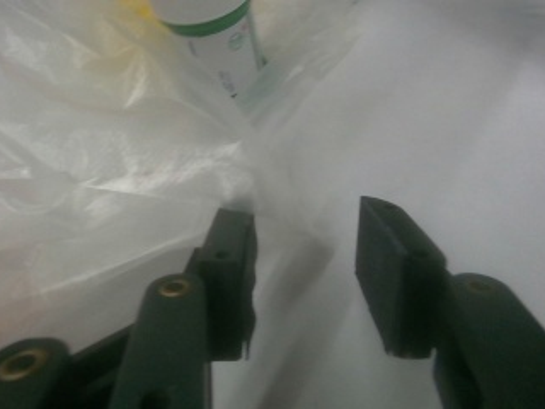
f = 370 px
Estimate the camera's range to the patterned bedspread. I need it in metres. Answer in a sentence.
This image doesn't seem to have a patterned bedspread in it.

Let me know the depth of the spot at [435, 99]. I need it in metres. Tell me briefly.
0.153 meters from the camera.

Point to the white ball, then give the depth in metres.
No white ball in view, so I can't say.

